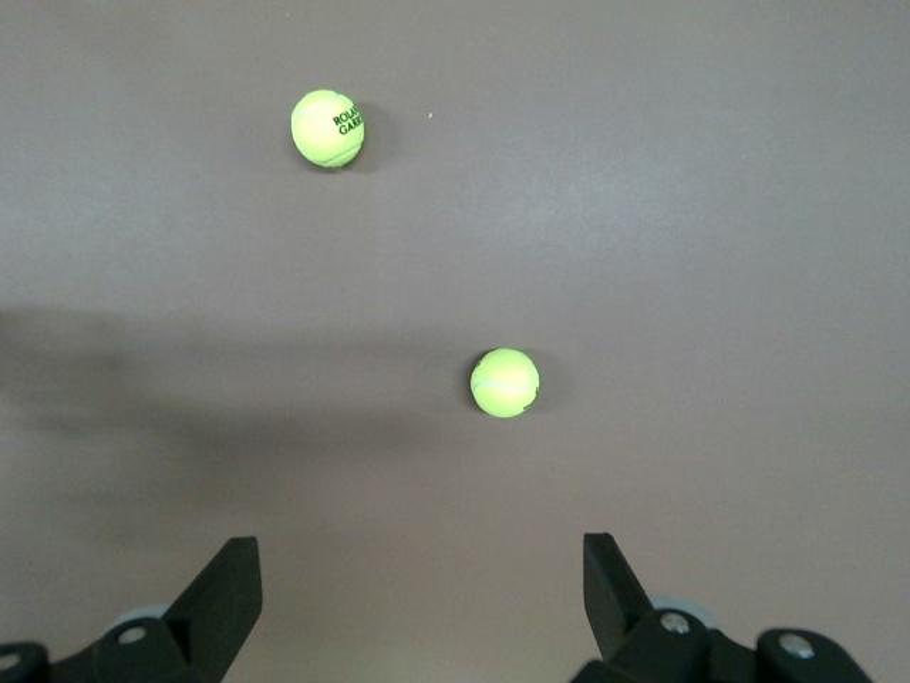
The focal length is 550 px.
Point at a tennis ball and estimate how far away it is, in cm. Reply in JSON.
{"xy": [327, 121], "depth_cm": 49.5}
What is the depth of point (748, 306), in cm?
56.5
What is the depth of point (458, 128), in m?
0.55
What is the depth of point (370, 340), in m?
0.59
